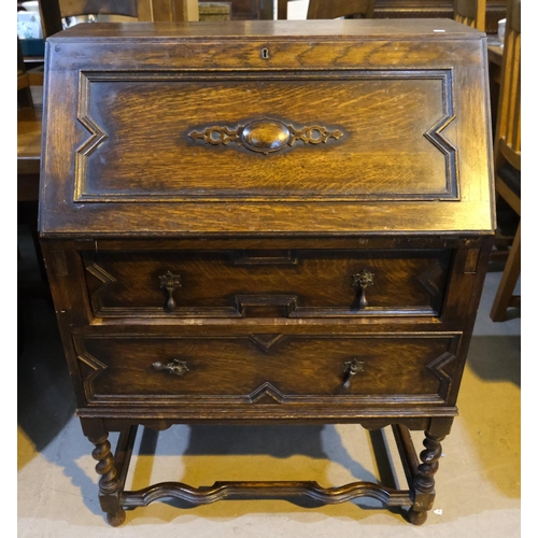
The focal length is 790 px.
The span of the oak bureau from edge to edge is 0.78 m.
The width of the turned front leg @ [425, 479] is 0.04 m.
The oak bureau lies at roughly 1.33 m from the camera.
